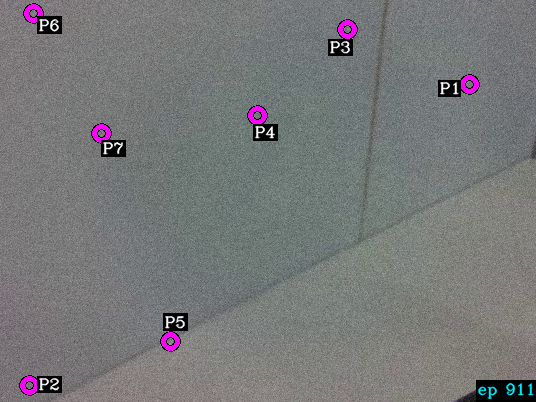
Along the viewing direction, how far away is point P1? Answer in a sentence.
From the lens, point P1 is about 55.5 cm away.
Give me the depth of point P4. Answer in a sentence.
Seen from the camera, point P4 lies at a depth of 35.2 cm.
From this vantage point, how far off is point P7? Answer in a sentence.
The scene depth at point P7 is 27.8 cm.
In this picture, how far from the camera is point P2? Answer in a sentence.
Relative to the camera, point P2 sits at a depth of 30.0 cm.
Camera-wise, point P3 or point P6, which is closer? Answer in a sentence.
Between point P6 and point P3, the nearer to the camera turns out to be point P6.
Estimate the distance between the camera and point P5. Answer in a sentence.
From the viewpoint of this photo, point P5 is 36.3 cm away.
